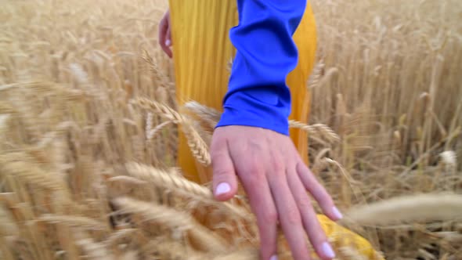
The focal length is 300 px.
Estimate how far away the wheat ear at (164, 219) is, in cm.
30.6
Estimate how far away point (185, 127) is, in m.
0.348
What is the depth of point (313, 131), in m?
0.482
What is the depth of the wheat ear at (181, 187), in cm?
29.2
